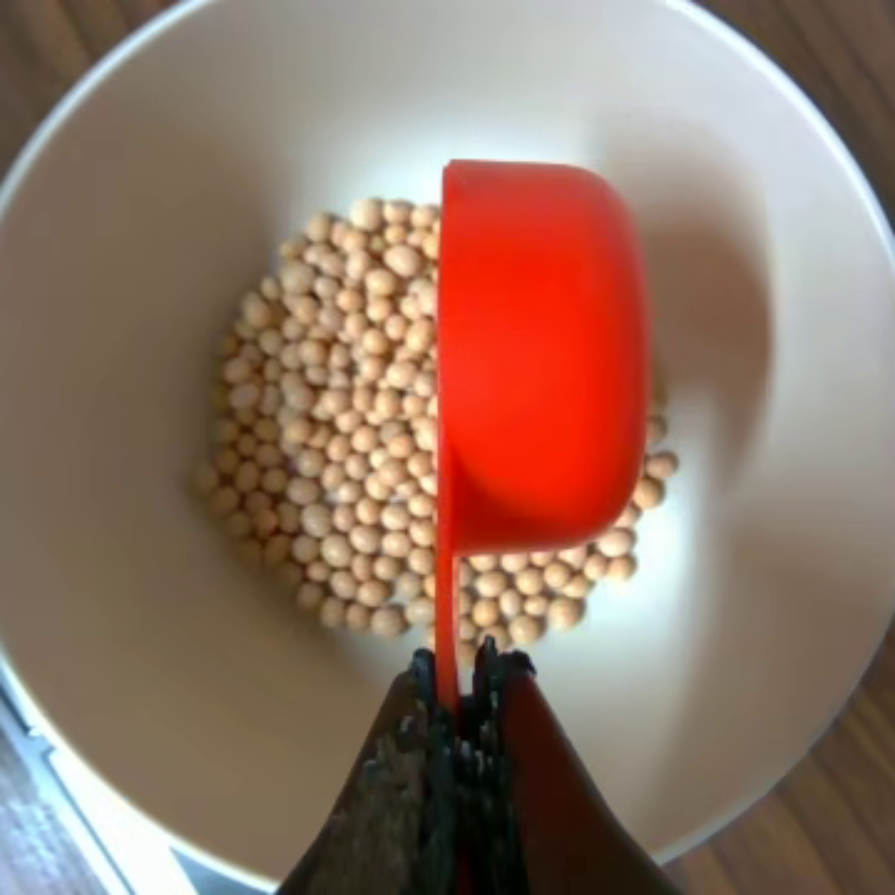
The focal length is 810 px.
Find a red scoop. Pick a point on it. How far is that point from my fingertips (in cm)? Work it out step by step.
Where the fingertips would meet: pixel (438, 740), depth ≈ 9.5 cm
Red scoop: pixel (540, 349), depth ≈ 10.3 cm
Forward = object depth - fingertip depth = 10.3 - 9.5 = 0.8 cm
Right of the fingertips ≈ 1.3 cm
Down from the fingertips ≈ -4.7 cm
Straight-line distance = √(forward² + right² + down²) = √(0.8² + 1.3² + (-4.7)²) = 4.9 cm
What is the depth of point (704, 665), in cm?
16.2
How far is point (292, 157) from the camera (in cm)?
18.1
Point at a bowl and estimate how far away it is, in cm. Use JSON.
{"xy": [50, 249], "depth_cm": 15.0}
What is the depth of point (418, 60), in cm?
16.4
